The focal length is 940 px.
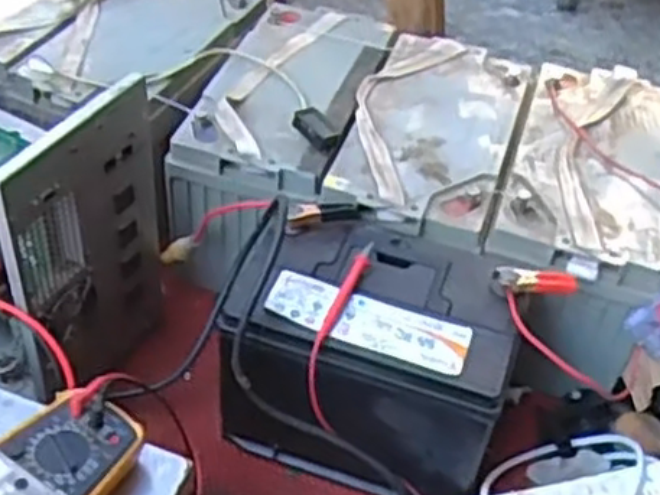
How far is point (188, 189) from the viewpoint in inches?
39.12

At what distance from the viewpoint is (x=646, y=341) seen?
0.870 meters

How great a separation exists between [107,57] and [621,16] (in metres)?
0.976

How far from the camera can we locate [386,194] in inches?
36.02

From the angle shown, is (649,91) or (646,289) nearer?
(646,289)

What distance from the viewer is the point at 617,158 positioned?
993 millimetres

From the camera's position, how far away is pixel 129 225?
3.012ft

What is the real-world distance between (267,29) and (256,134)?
217 millimetres

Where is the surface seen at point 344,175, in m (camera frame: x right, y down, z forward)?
(0.014, -0.072, 0.938)

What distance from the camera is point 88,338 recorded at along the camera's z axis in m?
0.923

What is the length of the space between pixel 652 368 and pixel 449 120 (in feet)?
1.072

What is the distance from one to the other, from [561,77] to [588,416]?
0.388 m

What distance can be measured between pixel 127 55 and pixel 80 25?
0.277ft

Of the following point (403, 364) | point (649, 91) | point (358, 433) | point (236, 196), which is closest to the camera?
point (403, 364)

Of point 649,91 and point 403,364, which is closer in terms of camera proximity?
point 403,364

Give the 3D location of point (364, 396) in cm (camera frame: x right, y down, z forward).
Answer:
(3.2, 13.9, 88.0)

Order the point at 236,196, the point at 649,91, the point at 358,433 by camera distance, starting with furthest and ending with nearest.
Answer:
the point at 649,91 → the point at 236,196 → the point at 358,433

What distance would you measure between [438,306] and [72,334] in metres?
0.346

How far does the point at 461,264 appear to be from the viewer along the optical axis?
0.873 m

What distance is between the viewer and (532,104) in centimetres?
104.8

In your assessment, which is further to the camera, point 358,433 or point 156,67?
point 156,67

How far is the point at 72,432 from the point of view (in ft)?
2.276

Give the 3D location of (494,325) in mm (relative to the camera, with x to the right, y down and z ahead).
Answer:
(142, 68, 822)
